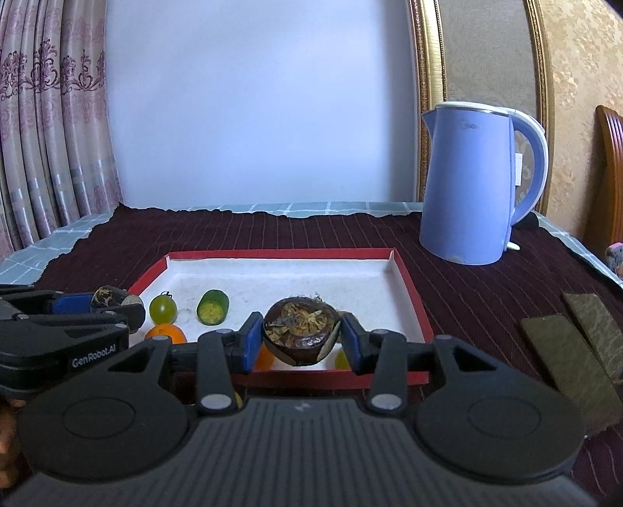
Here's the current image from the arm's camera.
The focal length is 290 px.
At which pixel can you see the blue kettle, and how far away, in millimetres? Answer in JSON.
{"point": [473, 183], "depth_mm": 350}
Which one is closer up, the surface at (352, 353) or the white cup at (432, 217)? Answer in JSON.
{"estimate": null}
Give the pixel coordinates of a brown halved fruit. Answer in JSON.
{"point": [301, 330]}
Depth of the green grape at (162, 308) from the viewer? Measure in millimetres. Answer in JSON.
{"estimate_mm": 288}
